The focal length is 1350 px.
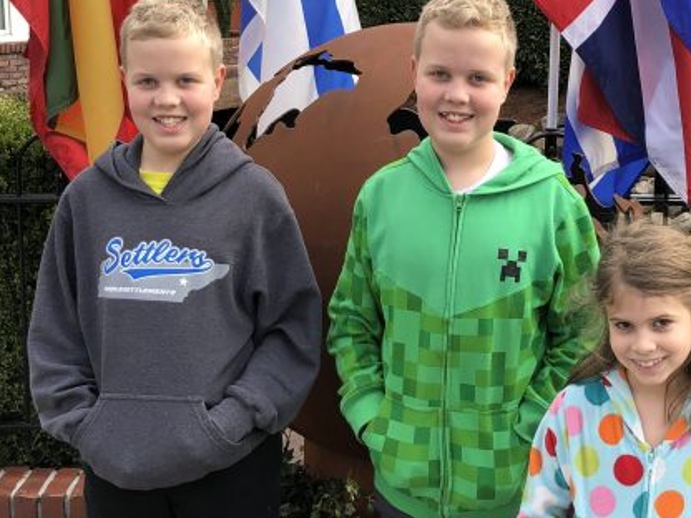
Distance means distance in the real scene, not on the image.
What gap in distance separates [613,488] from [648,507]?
0.07 m

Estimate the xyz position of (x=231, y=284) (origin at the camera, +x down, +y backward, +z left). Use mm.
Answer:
(50, -2740, 225)

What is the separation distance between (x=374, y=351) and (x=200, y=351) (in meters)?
0.36

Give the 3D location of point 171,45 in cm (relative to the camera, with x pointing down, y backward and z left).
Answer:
(-43, -273, 35)

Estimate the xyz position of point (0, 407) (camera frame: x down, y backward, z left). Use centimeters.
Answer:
(48, -453, 111)

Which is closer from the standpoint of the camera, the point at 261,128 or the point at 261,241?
the point at 261,241

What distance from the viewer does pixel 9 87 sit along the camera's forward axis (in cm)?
1317

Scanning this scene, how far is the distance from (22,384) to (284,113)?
1587 mm

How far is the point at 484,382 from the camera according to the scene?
8.66 ft

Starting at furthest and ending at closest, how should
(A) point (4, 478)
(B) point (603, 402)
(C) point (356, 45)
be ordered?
(A) point (4, 478)
(C) point (356, 45)
(B) point (603, 402)

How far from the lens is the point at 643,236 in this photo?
2413mm

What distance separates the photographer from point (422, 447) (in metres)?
2.67

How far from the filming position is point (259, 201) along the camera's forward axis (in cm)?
277

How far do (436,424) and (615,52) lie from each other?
5.14 feet

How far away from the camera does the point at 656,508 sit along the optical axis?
238 centimetres

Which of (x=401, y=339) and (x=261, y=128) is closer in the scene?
(x=401, y=339)

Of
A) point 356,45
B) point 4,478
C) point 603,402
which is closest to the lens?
point 603,402

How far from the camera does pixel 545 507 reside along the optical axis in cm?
246

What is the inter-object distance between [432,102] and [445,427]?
641mm

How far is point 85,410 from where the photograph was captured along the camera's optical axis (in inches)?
108

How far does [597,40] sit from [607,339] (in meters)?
1.48

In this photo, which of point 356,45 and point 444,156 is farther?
point 356,45

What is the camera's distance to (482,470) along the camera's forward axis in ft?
8.61
